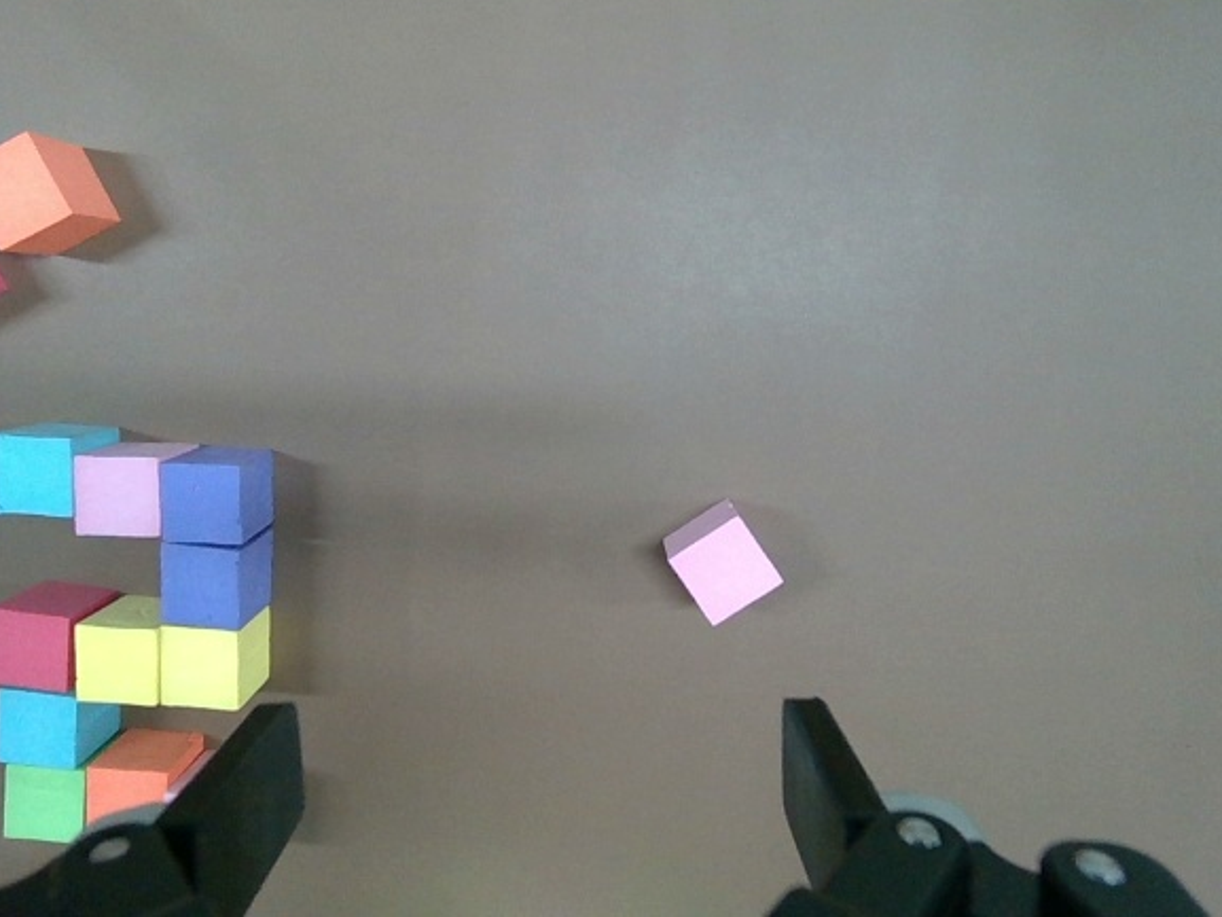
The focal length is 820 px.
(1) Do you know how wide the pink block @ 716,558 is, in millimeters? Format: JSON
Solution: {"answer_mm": 60}
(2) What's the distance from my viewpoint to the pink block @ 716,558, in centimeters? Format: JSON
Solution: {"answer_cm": 57.8}
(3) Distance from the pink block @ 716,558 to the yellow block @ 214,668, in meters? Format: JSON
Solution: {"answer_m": 0.376}
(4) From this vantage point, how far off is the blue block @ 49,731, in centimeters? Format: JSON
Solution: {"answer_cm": 60.8}
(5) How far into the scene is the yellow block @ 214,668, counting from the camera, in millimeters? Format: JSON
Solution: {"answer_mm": 599}
